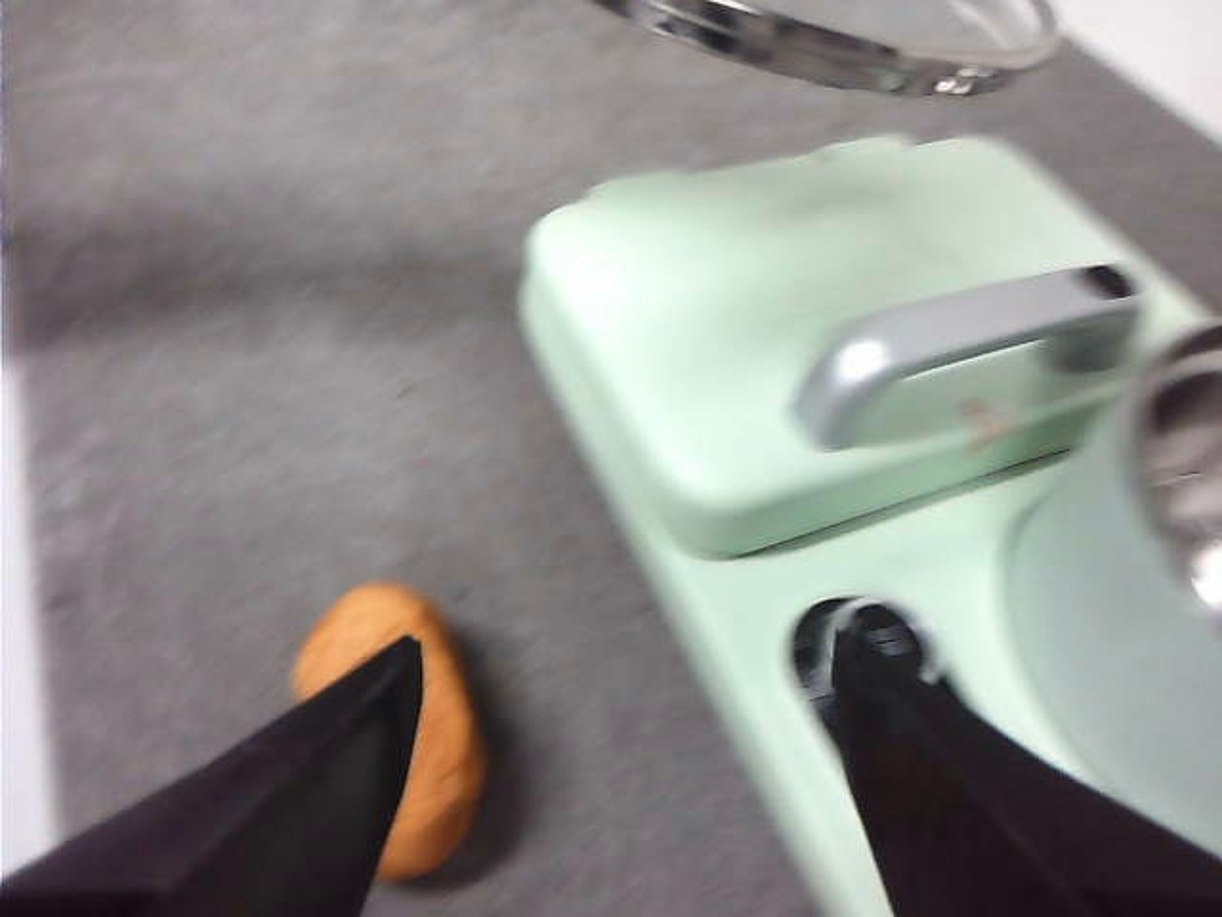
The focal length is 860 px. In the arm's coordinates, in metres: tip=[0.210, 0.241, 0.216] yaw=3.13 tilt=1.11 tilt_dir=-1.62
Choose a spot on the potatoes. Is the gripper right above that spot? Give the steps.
Potatoes: pixel (443, 770)
Spot straight below the gripper: below the image
Gap right in the image ≈ -0.042 m
Gap up in the image ≈ 0.047 m
Image right, in the arm's axes = (cos(yaw), sin(yaw)) = (cos(3.13), sin(3.13)) = (-1.000, 0.012)
Image up, in the arm's axes = (-sin(yaw), cos(yaw)) = (-0.012, -1.000)
Move = gap right × image right + gap up × image up = -0.042 × (-1.000, 0.012) + 0.047 × (-0.012, -1.000) = (0.041, -0.048) m
Goal = tip + move = (0.210, 0.241) + (0.041, -0.048) = (0.251, 0.193) m
Distance to move = √(0.041² + (-0.048)²) = 0.063 m
Lined up (within 0.02 m)? 0.063 ≥ 0.02, so no
